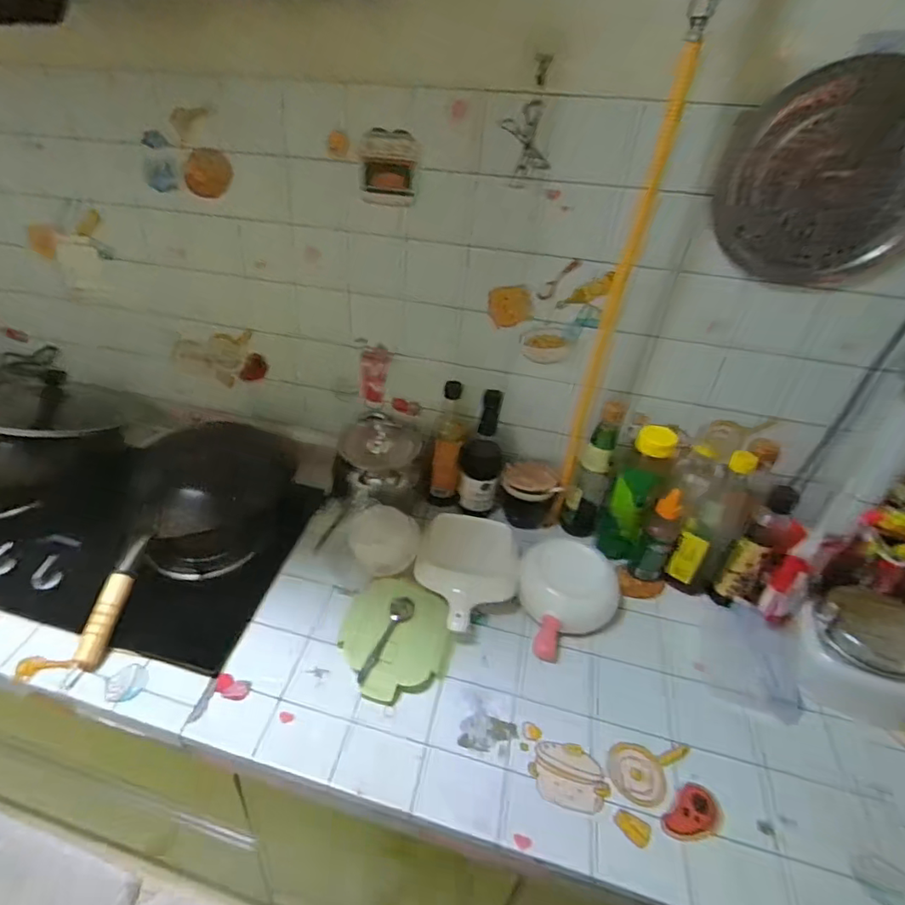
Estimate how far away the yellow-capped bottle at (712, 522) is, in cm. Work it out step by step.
Edges: (754, 453), (678, 589)
True size parallel to the image plane ≈ 23.8 cm
Size in pixels = √((754 - 678)² + (589 - 453)²) = 156 px
Focal length ≈ 560 px
Distance = focal length · true size / size in pixels = 560 · 23.8 / 156 = 85.4 cm
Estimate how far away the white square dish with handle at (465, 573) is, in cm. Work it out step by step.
Edges: (463, 514), (463, 634)
True size parallel to the image plane ≈ 18.5 cm
Size in pixels = 634 - 514 = 120 px
Distance = focal length · true size / size in pixels = 560 · 18.5 / 120 = 86.3 cm
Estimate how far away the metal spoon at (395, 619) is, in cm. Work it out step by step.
Edges: (406, 596), (360, 687)
True size parallel to the image plane ≈ 14.2 cm
Size in pixels = √((406 - 360)² + (687 - 596)²) = 102 px
Distance = focal length · true size / size in pixels = 560 · 14.2 / 102 = 78.0 cm
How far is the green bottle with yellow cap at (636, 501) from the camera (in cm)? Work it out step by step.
Edges: (667, 426), (604, 555)
True size parallel to the image plane ≈ 23.2 cm
Size in pixels = √((667 - 604)² + (555 - 426)²) = 144 px
Distance = focal length · true size / size in pixels = 560 · 23.2 / 144 = 90.2 cm
